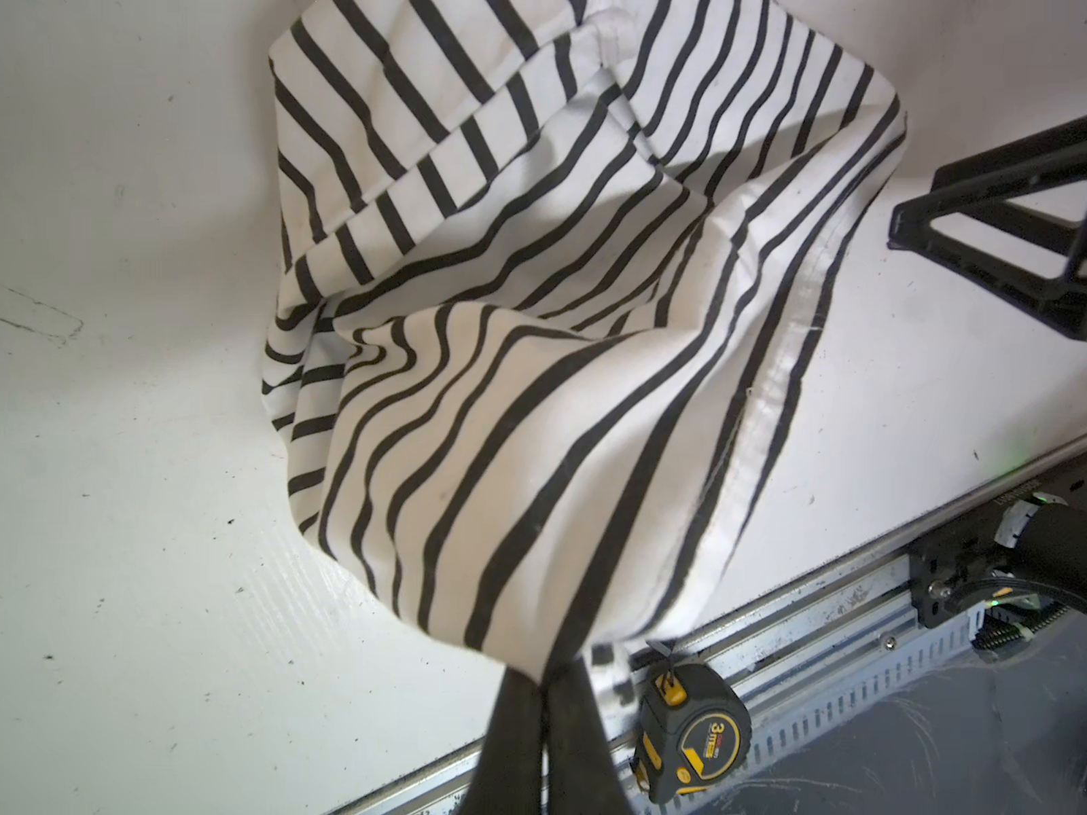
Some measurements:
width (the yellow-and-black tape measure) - 7.8 centimetres
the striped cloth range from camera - 20.3 centimetres
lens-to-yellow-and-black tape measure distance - 26.2 centimetres
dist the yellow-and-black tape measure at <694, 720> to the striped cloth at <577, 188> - 27.6 centimetres
